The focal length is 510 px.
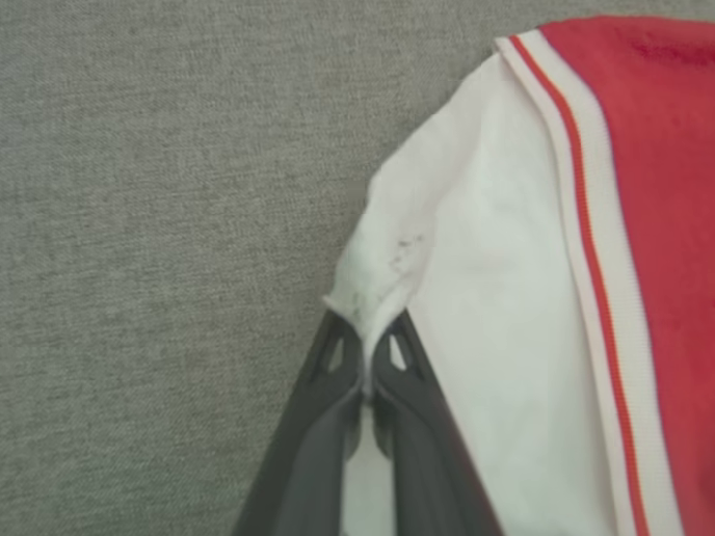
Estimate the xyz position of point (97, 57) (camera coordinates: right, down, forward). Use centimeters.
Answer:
(-7.5, -6.1, 14.4)

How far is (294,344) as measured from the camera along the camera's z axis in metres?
0.136

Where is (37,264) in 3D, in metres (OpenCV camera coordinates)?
(-0.084, -0.001, 0.130)

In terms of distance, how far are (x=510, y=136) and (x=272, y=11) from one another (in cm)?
8.2

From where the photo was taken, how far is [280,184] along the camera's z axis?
0.473 ft

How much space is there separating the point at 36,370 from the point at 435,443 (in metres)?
0.108

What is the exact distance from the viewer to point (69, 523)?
12.1 centimetres

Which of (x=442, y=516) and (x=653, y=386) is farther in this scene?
(x=653, y=386)

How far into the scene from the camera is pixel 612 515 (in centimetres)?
13.7

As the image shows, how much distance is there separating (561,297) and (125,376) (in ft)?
0.398

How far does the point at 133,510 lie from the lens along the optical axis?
4.88 inches

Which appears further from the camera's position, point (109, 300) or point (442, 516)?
point (109, 300)

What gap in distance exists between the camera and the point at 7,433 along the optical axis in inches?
4.80

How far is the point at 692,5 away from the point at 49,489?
0.840ft

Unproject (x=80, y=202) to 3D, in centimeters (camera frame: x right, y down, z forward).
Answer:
(-7.5, -1.8, 13.5)

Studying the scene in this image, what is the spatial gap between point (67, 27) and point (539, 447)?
180 mm

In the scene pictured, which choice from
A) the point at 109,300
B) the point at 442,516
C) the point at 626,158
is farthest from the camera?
the point at 626,158

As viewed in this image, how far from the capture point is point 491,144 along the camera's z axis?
0.498 ft

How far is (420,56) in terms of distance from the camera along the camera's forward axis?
0.159 m

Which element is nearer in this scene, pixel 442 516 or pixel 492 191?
pixel 442 516

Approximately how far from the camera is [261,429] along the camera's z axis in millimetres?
132

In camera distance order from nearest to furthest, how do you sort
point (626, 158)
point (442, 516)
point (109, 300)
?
1. point (442, 516)
2. point (109, 300)
3. point (626, 158)

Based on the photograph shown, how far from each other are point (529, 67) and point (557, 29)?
0.058ft
